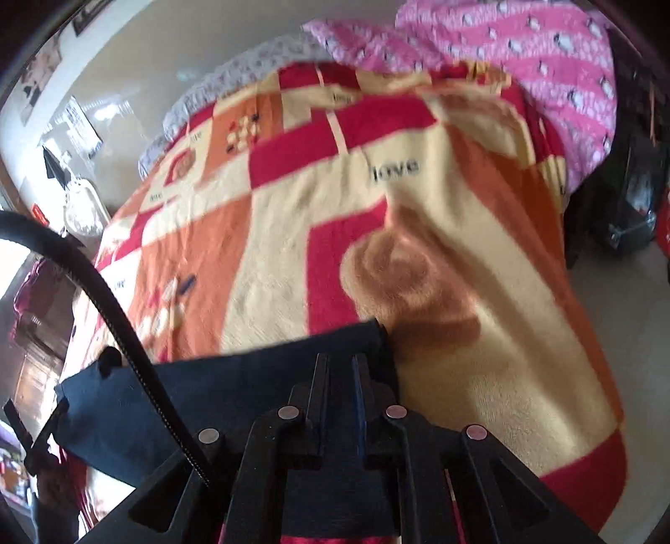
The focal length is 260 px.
Out of the pants @ (235,389) and the point at (467,183), which is closer in? The pants @ (235,389) are in front.
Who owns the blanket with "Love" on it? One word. Unknown
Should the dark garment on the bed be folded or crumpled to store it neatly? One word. Folded
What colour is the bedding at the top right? Pink with a printed pattern
What's the 3D distance the pants @ (235,389) to the point at (537,211)? Roughly is fine. They're about 40 centimeters apart.
Quick check: how far is the point at (128,298) from the point at (389,134)? Roughly is fine. 46 centimeters or so.
Tell me how far it is between the point at (393,160) and the point at (526,318). Roughly is fine. About 21 centimeters apart.
